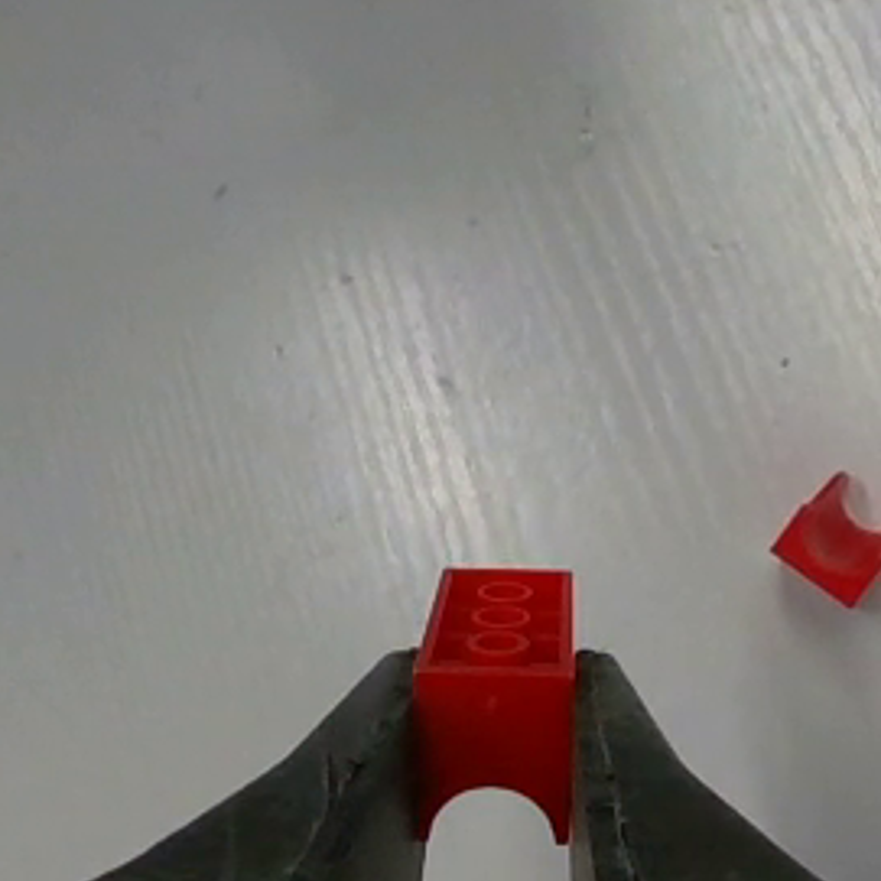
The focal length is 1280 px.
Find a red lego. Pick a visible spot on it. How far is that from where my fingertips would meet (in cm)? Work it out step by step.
Where the fingertips would meet: pixel (495, 682), depth ≈ 14.9 cm
Red lego: pixel (492, 677), depth ≈ 12.7 cm
Forward = object depth − fingertip depth = 12.7 − 14.9 = -2.2 cm
Right of the fingertips ≈ 0.0 cm
Down from the fingertips ≈ -0.3 cm
Distance = √(forward² + right² + down²) = √((-2.2)² + 0.0² + (-0.3)²) = 2.2 cm
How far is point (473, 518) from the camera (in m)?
0.245
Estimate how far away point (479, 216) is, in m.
0.248
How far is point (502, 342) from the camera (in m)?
0.246
